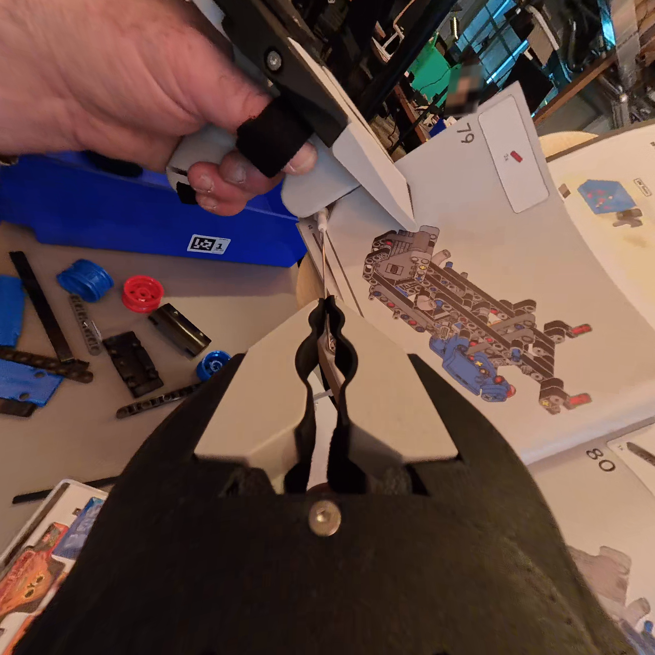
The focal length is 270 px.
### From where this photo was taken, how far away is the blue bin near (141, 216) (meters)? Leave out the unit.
0.237

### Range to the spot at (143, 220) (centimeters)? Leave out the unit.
24.1

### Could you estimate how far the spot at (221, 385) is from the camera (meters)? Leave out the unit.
0.081

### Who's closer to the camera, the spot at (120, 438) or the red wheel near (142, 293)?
spot at (120, 438)

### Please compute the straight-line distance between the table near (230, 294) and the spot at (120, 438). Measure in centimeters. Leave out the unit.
17.9

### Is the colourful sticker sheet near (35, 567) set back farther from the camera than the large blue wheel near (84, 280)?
no

